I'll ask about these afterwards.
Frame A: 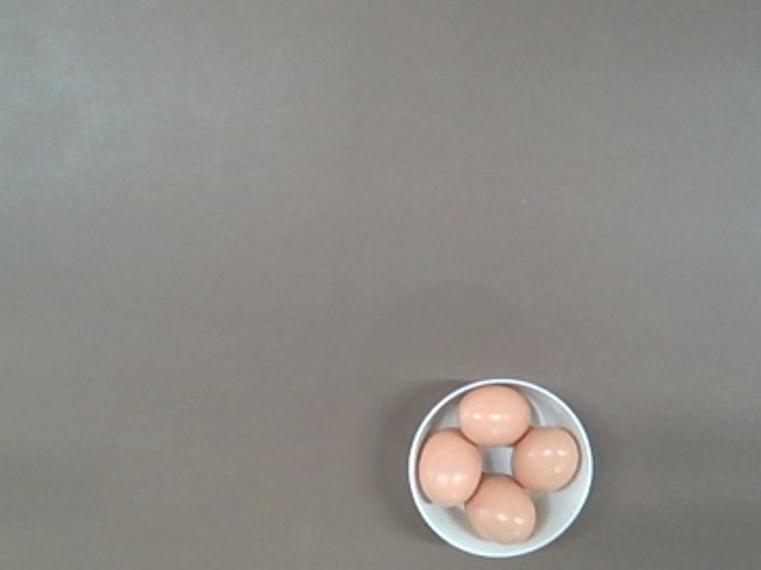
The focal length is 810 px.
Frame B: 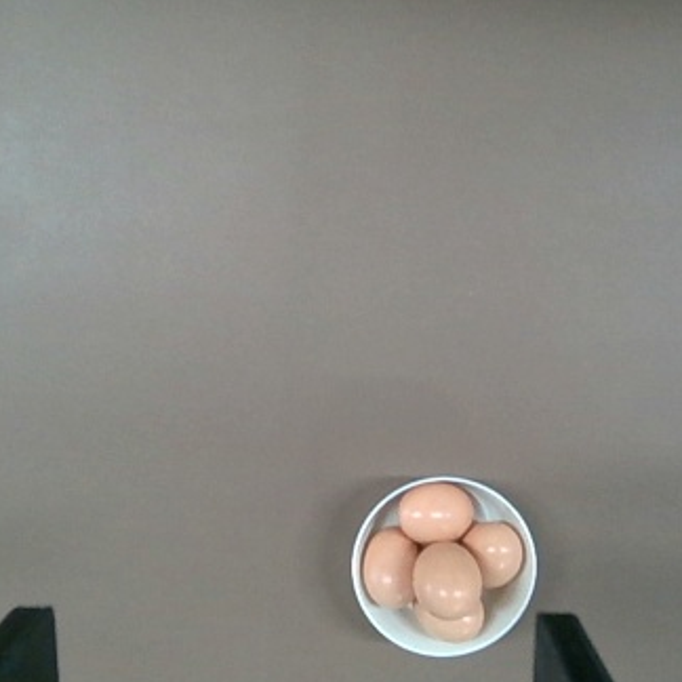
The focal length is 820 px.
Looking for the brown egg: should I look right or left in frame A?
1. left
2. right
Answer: 2.
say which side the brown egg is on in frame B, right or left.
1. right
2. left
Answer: 1.
